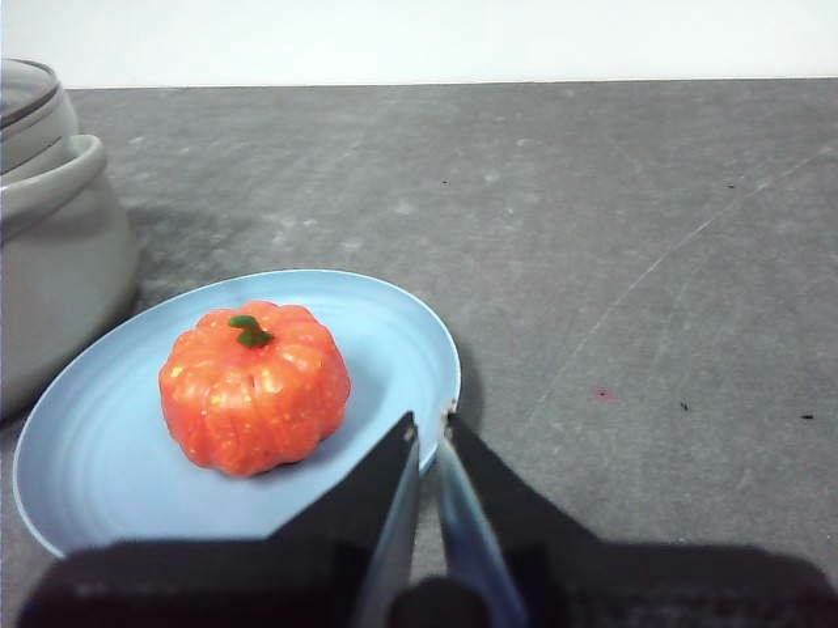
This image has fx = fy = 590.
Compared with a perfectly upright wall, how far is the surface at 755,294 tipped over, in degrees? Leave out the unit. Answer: 90
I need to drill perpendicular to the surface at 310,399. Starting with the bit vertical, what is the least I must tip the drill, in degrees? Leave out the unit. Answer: 81
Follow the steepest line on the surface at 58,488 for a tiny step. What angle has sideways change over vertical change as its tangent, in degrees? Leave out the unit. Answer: 46
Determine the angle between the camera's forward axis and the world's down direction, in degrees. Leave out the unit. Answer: 53
